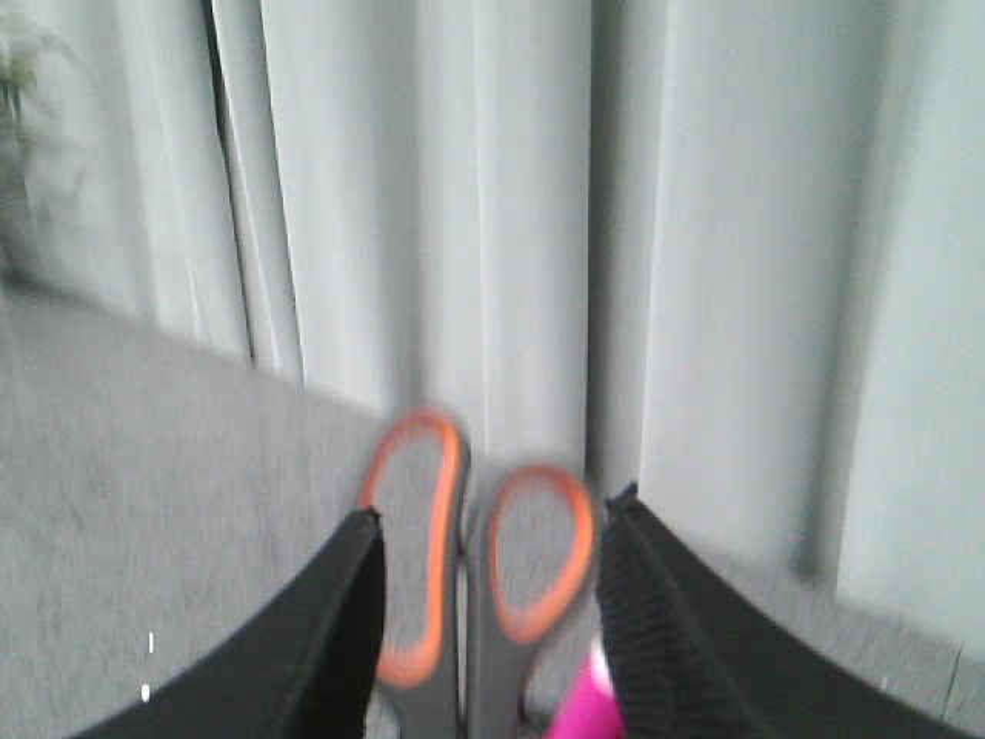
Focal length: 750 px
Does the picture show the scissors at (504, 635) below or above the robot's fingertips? below
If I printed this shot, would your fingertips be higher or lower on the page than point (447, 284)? lower
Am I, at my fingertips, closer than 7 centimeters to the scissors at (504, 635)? no
